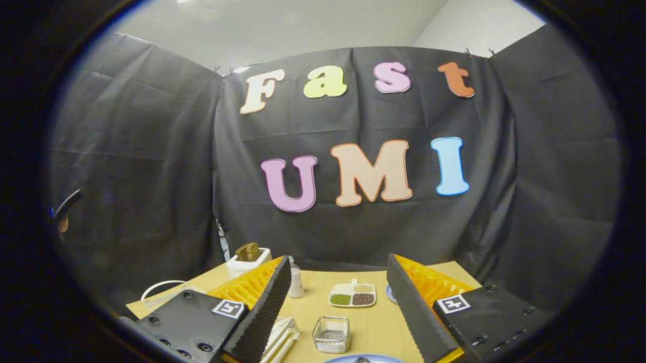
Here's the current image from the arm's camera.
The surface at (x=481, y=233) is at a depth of 69.4 centimetres.
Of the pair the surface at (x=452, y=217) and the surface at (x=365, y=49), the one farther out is the surface at (x=365, y=49).
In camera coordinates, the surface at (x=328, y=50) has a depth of 102.1 centimetres.
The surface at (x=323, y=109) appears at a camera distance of 98.7 centimetres.
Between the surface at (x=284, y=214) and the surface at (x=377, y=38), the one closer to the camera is the surface at (x=284, y=214).
